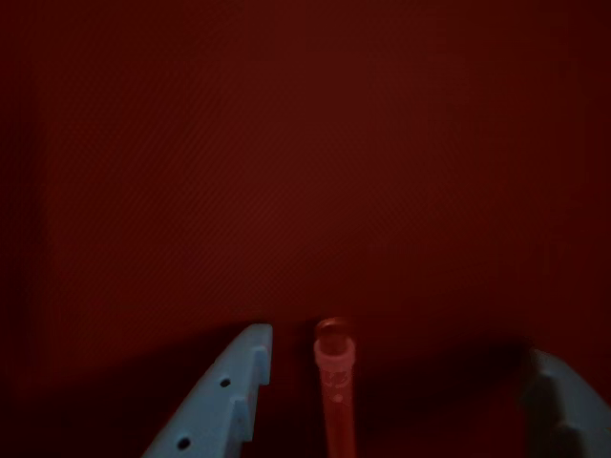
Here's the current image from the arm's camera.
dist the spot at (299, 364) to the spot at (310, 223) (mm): 38
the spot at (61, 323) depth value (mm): 114
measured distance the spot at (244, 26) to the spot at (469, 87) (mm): 50
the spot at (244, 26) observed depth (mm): 99
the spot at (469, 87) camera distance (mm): 109
